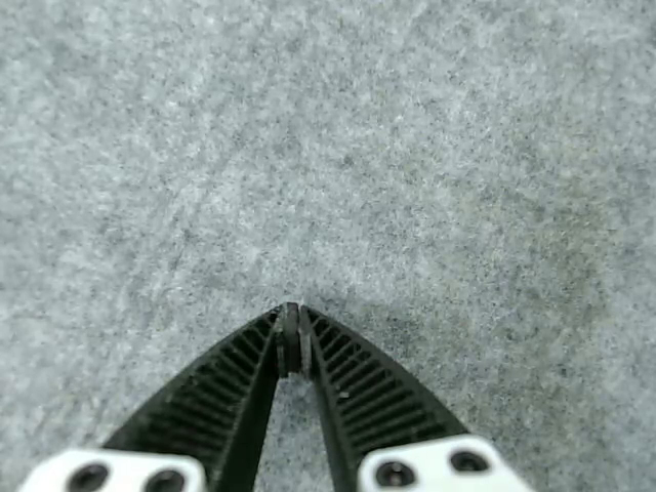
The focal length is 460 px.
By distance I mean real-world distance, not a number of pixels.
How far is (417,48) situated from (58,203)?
0.119m

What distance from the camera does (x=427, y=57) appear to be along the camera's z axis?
14.5cm

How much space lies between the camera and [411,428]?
0.267ft

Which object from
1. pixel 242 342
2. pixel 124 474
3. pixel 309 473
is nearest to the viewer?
pixel 124 474

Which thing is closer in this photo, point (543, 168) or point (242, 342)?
point (242, 342)

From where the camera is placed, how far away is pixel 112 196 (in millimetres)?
140

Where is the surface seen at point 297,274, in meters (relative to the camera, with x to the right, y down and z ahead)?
(-0.005, 0.010, 0.136)

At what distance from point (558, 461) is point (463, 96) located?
111mm

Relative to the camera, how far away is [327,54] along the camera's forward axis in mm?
143

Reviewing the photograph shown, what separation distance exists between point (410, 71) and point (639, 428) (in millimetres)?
127

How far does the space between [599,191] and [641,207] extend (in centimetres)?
1.4

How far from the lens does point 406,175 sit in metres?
0.141

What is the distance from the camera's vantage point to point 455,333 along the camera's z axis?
13.8 centimetres

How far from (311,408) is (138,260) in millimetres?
66

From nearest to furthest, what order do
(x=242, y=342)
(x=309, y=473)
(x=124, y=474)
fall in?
(x=124, y=474) < (x=242, y=342) < (x=309, y=473)

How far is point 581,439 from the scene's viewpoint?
0.446 feet

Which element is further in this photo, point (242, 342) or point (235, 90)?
point (235, 90)

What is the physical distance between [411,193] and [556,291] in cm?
5.2

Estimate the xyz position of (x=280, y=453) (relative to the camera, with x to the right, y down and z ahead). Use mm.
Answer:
(-10, 60, 131)

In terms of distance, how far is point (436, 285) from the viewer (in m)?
0.139

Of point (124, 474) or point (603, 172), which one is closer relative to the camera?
point (124, 474)

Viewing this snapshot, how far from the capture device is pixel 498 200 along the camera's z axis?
0.467ft

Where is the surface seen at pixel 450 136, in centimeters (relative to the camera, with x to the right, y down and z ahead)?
(4.1, -3.2, 14.3)
